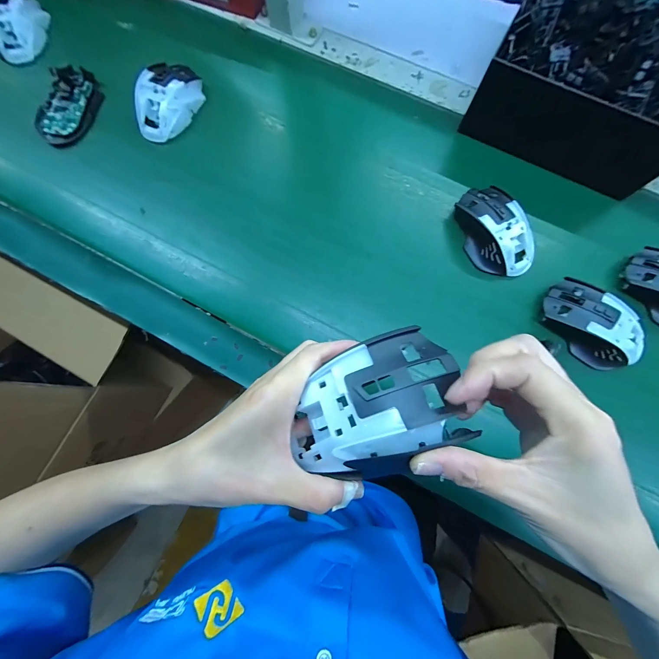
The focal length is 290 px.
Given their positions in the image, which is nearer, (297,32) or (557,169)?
(557,169)

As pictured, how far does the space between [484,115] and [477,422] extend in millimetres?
372

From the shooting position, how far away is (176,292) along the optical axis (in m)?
0.35

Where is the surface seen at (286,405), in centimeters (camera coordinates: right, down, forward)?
(-2.4, 4.3, 16.5)

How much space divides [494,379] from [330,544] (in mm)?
206

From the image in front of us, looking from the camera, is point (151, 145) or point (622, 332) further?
point (151, 145)

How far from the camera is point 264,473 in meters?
0.16

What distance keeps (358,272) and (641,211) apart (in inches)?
15.11

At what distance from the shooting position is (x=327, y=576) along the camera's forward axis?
0.22 meters

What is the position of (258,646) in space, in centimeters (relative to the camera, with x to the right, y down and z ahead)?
(-4.3, 19.3, 17.5)

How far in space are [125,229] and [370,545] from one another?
0.44 metres

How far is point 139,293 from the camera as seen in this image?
1.123ft

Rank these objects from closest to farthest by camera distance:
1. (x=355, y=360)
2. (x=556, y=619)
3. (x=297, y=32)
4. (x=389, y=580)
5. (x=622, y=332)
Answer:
(x=355, y=360) < (x=389, y=580) < (x=622, y=332) < (x=556, y=619) < (x=297, y=32)

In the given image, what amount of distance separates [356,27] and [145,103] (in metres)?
0.33

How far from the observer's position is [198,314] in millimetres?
341

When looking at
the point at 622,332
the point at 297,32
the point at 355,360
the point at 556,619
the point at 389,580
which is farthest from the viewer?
the point at 297,32

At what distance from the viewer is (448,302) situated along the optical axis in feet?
1.14

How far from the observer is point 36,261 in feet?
1.13

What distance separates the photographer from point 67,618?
20.3cm

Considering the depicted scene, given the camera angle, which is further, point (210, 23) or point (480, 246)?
point (210, 23)

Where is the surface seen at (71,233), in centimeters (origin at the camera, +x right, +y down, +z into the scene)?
(-31.6, -11.8, 35.2)

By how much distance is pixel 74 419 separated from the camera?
1.439ft

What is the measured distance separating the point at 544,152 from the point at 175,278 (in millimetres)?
483
